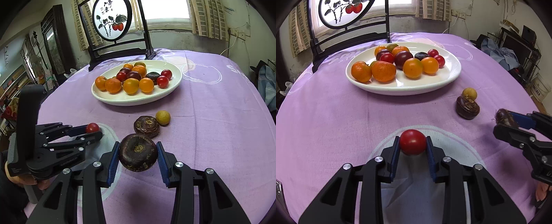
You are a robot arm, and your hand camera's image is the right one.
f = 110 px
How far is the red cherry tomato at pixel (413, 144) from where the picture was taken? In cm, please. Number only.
10.5
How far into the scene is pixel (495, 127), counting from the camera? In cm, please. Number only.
9.2
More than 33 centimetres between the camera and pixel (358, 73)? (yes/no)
no
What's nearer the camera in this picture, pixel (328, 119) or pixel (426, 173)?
pixel (426, 173)
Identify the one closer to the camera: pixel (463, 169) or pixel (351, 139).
pixel (463, 169)
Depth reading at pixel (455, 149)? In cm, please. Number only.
12.3
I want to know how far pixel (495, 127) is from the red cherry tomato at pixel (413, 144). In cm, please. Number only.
9.5
